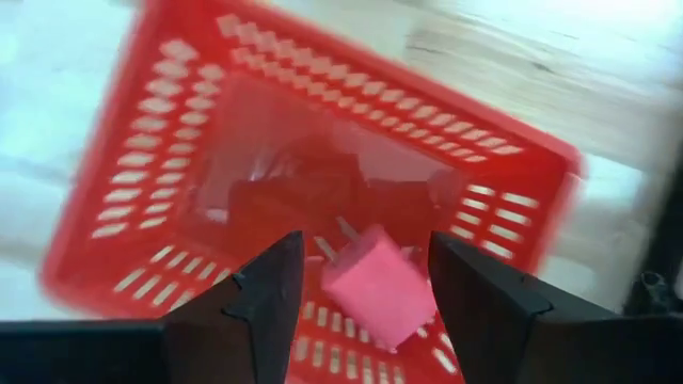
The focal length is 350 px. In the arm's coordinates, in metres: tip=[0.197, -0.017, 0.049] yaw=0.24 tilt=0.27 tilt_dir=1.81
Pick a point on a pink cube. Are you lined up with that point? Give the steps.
Pink cube: at (379, 288)
Going straight down, the gripper lands at: (362, 216)
Offset right in the image ≈ 0.006 m
Offset up in the image ≈ -0.023 m
Image right, in the arm's axes = (cos(yaw), sin(yaw)) = (cos(0.24), sin(0.24)) = (0.971, 0.238)
Image up, in the arm's axes = (-sin(yaw), cos(yaw)) = (-0.238, 0.971)
Move = offset right × image right + offset up × image up = 0.006 × (0.971, 0.238) + (-0.023) × (-0.238, 0.971) = (0.011, -0.021) m
Target = tip + move = (0.197, -0.017) + (0.011, -0.021) = (0.208, -0.038) m
Distance to move = √(0.011² + (-0.021)²) = 0.024 m
Lined up (within 0.02 m)? 0.024 ≥ 0.02, so no
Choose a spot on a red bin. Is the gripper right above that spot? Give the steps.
Red bin: at (171, 160)
Going straight down, the gripper lands at: (362, 216)
Offset right in the image ≈ -0.083 m
Offset up in the image ≈ 0.027 m
Image right, in the arm's axes = (cos(yaw), sin(yaw)) = (cos(0.24), sin(0.24)) = (0.971, 0.238)
Image up, in the arm's axes = (-sin(yaw), cos(yaw)) = (-0.238, 0.971)
Move = offset right × image right + offset up × image up = -0.083 × (0.971, 0.238) + 0.027 × (-0.238, 0.971) = (-0.087, 0.006) m
Target = tip + move = (0.197, -0.017) + (-0.087, 0.006) = (0.110, -0.011) m
Distance to move = √((-0.087)² + 0.006²) = 0.087 m
Lined up (within 0.02 m)? 0.087 ≥ 0.02, so no
